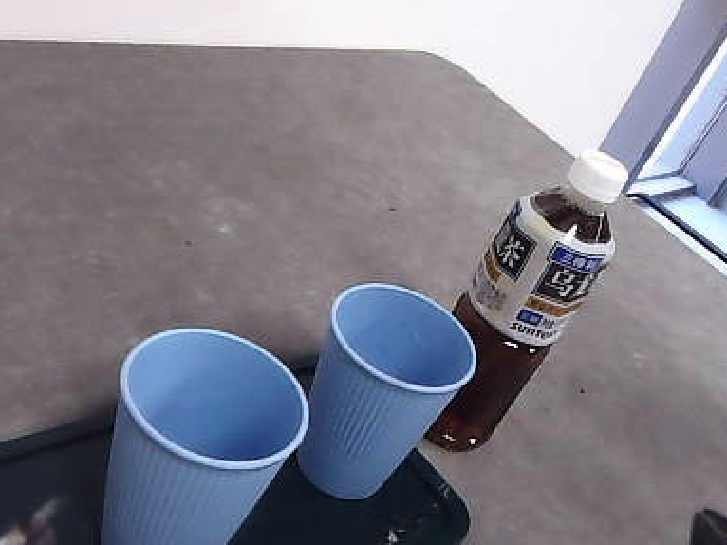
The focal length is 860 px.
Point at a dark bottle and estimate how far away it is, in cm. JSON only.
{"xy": [553, 245], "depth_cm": 47.0}
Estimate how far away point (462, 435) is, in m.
0.570
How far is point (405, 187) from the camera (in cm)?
84.3
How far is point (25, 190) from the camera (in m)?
0.617
